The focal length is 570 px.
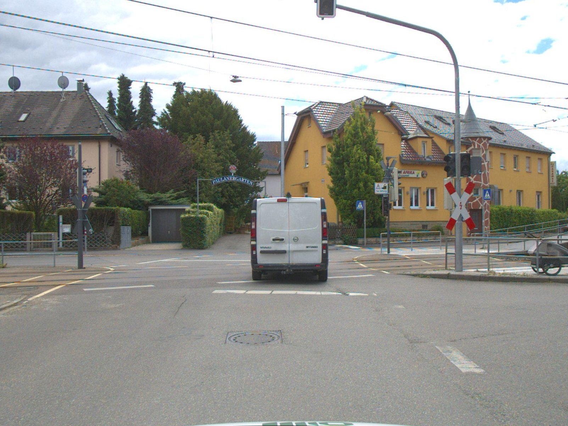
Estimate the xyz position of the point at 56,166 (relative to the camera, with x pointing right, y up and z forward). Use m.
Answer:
(-13.87, 2.71, 34.73)

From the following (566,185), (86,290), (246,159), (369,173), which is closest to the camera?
(86,290)

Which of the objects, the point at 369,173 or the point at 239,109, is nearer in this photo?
the point at 369,173

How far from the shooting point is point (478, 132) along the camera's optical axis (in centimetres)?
4801

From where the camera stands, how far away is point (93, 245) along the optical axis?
31439 millimetres

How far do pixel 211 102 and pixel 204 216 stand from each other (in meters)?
22.5

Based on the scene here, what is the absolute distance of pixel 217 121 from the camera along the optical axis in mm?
52766

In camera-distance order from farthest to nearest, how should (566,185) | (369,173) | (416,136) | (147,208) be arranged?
(566,185) > (416,136) > (369,173) > (147,208)

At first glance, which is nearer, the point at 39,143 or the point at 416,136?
the point at 39,143

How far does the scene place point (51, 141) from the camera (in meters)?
42.5

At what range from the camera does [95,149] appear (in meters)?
42.9

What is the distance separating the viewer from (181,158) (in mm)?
43690

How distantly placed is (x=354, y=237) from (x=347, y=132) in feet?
23.1

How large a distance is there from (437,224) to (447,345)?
40065 mm

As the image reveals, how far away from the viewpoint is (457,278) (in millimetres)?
14530

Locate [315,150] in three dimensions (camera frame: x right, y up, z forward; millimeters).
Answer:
(2471, 4722, 45394)

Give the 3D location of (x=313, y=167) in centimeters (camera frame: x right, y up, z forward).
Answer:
(233, 343, 4570)

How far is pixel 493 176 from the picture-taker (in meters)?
53.5

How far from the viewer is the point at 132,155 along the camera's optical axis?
4347 cm

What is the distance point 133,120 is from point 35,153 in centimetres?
3490

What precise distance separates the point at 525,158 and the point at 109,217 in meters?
42.6

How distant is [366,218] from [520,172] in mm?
26332

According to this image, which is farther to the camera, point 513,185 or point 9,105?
point 513,185
